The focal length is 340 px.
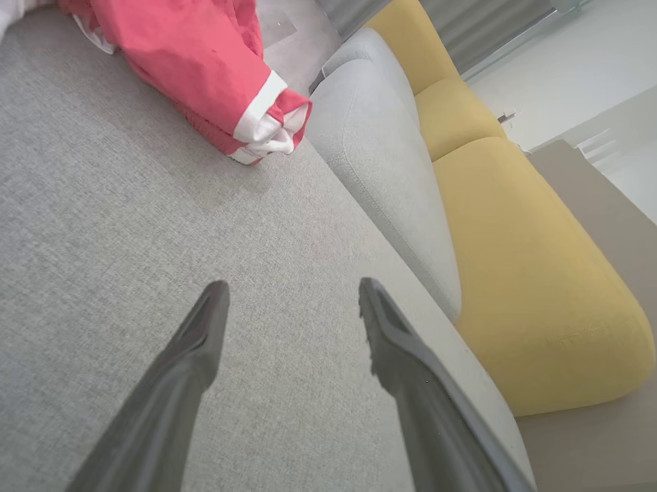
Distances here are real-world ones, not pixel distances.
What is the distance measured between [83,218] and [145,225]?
2.9cm

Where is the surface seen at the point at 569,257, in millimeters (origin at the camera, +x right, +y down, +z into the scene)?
(607, 31, 899)

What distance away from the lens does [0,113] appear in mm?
130

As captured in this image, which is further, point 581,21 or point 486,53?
point 486,53

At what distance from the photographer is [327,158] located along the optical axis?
26.13 inches

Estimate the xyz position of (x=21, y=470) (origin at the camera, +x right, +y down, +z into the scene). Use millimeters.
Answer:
(-103, 76, 95)

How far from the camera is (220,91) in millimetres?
187

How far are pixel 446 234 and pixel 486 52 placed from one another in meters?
3.20

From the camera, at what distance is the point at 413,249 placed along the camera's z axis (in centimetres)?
75.0

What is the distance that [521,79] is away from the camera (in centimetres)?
258.4

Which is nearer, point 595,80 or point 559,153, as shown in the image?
point 559,153

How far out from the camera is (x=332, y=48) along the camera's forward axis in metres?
2.78

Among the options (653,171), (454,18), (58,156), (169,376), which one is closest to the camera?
(169,376)

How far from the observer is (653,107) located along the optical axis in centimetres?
175.1

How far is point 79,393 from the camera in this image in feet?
0.38

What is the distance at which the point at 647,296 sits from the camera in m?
1.00

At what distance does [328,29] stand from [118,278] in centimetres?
343.3

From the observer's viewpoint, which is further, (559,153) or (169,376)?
(559,153)

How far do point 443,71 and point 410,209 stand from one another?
2.33 metres

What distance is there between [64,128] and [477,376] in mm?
599

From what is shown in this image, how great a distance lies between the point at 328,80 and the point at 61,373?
4.682 ft

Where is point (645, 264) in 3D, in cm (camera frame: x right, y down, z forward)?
(96.1, 5.6, 107.7)

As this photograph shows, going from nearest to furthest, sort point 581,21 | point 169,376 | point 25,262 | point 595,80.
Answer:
point 169,376 → point 25,262 → point 595,80 → point 581,21
